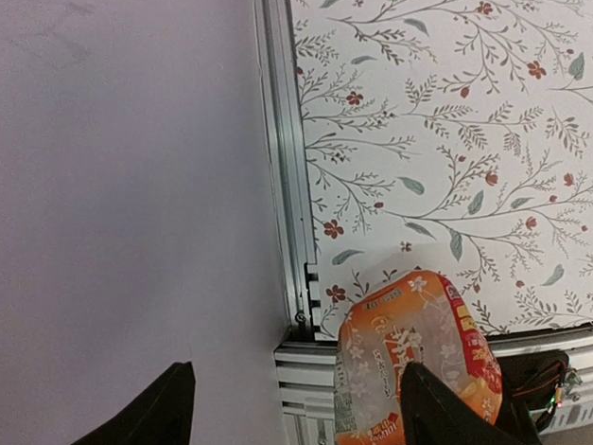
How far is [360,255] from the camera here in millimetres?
296

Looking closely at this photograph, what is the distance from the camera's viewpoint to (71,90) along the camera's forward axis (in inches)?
5.20

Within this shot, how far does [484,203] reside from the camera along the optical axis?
9.93 inches

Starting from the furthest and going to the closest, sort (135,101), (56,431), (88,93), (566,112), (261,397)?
1. (261,397)
2. (566,112)
3. (135,101)
4. (88,93)
5. (56,431)

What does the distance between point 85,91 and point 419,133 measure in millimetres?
257

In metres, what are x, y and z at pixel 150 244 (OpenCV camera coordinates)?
(-0.093, 0.014, 0.191)

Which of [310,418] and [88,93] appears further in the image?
[310,418]

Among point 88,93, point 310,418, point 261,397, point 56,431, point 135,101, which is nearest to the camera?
point 56,431

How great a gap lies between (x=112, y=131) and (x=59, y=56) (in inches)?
2.17

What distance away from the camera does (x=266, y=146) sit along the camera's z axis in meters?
0.351

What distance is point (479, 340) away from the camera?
178 millimetres

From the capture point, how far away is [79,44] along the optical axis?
132mm

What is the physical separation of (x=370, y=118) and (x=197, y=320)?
226mm

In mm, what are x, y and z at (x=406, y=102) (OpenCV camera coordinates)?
(98, -107, 264)

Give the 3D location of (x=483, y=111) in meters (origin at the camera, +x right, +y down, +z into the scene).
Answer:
(0.166, -0.098, 0.242)

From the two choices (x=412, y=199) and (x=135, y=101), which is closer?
(x=135, y=101)

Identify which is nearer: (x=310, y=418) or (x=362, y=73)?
(x=362, y=73)

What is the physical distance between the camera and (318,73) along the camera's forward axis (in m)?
0.287

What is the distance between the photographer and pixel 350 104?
0.281m

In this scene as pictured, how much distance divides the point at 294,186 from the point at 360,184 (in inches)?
2.77

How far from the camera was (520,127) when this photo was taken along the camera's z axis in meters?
0.231

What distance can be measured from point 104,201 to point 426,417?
0.177 meters

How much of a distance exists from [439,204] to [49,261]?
28.5 centimetres
